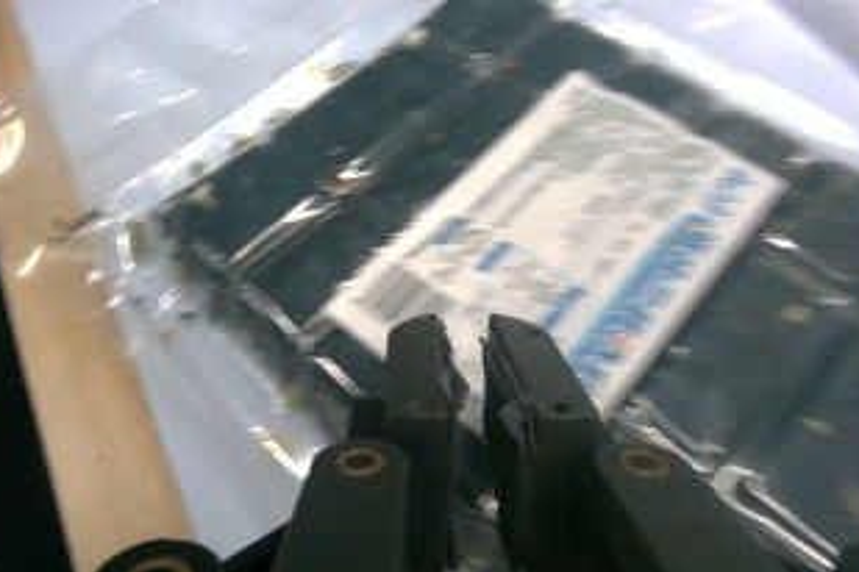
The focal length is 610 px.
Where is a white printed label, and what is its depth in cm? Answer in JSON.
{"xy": [562, 251], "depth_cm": 15.6}
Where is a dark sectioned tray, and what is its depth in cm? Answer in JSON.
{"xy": [827, 317], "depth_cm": 14.6}
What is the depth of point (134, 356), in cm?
15.2
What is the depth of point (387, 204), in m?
0.166
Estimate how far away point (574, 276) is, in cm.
15.3
